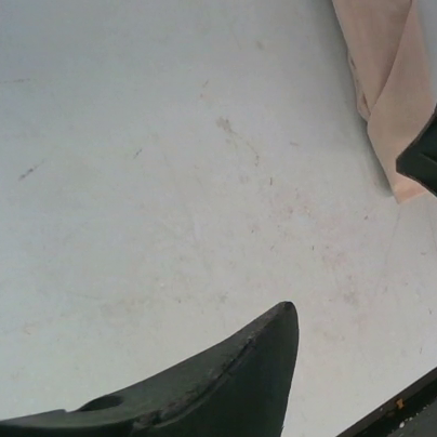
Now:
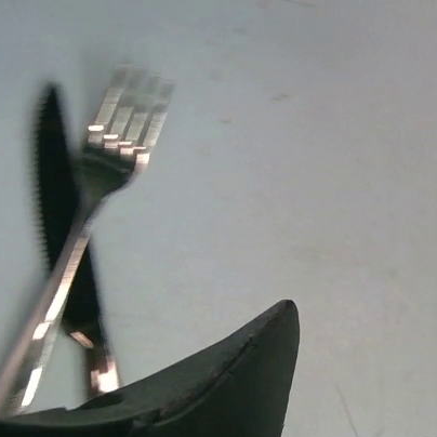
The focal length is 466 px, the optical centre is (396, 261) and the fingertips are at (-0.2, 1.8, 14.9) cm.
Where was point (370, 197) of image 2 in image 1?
[167, 235]
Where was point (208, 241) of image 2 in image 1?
out of view
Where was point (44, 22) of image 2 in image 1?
out of view
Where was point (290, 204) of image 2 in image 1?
[79, 268]
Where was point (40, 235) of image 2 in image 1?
out of view
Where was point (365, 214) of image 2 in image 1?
[168, 253]
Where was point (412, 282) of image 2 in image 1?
[247, 299]
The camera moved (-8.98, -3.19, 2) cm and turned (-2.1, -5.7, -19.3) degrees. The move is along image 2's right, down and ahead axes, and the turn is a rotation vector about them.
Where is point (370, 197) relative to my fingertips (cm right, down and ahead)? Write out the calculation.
In image 1: (167, 235)
Lens distortion: small
With the camera's turn undone = (167, 235) rotated by (2.1, 5.7, 19.3) degrees = (243, 155)
Disparity in x = 243 - 370 = -127 px
Pixels from centre = 243 - 396 = -153 px
Depth = (focal length * move right - pixels from centre * move ahead) / disparity = (466 * (-8.98) - (-153) * 2) / (-127) = (-4184.68 - (-306)) / (-127) = -3878.68 / (-127) = 30.5 cm
Right of the camera = (x - centre x) * depth / focal length = (370 - 396) * 30.5 / 466 = -1.7 cm
Down from the camera = (y - centre y) * depth / focal length = (197 - 261) * 30.5 / 466 = -4.2 cm
Offset = (right, down, depth) - fingertips = (-1.7, -4.2, 30.5) - (-0.2, 1.8, 14.9) = (-1.5, -6.0, 15.6) cm
Between the fingers? no
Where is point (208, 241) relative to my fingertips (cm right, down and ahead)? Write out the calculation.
In image 1: out of view, so can't triangulate
Depth: about 25.8 cm
Right of the camera = (x - centre x) * depth / focal length = (208 - 396) * 25.8 / 466 = -10.4 cm
Down from the camera = (y - centre y) * depth / focal length = (241 - 261) * 25.8 / 466 = -1.1 cm
Offset = (right, down, depth) - fingertips = (-10.4, -1.1, 25.8) - (-0.2, 1.8, 14.9) = (-10.2, -2.9, 10.9) cm
Between the fingers? no
